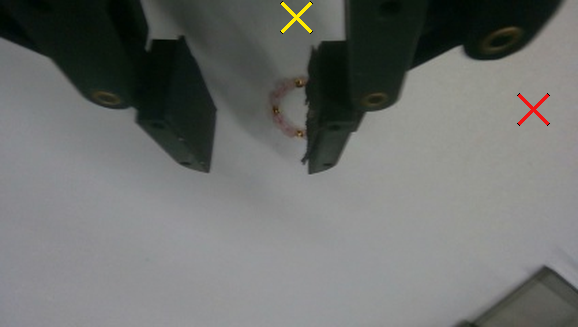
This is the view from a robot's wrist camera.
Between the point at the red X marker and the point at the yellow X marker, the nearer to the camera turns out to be the point at the yellow X marker.
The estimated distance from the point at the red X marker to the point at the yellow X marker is 12.1 cm.
